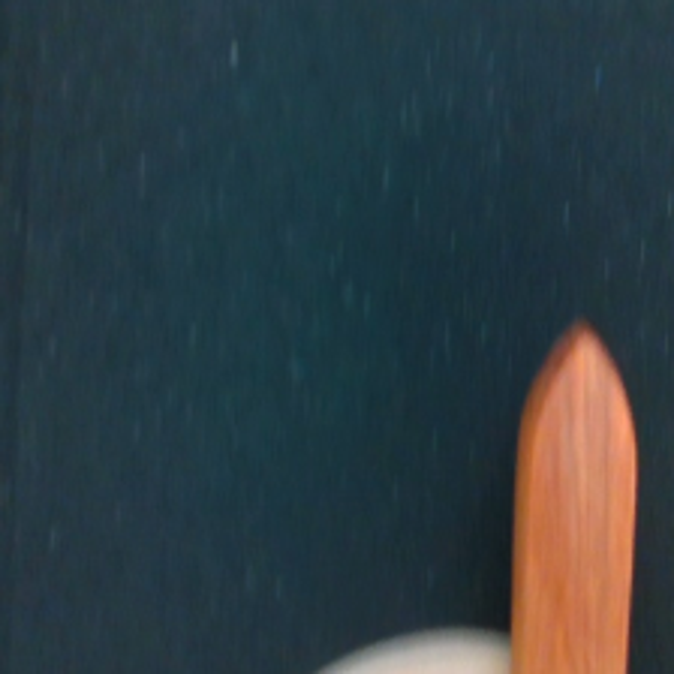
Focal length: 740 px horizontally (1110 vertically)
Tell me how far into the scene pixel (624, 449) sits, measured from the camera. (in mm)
113 mm
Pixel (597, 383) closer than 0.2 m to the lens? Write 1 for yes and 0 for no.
1
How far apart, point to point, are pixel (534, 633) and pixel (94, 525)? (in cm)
7.8 cm
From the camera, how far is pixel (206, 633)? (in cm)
13.5 cm
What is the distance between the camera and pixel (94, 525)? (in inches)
5.3 in
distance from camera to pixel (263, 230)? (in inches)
5.3 in
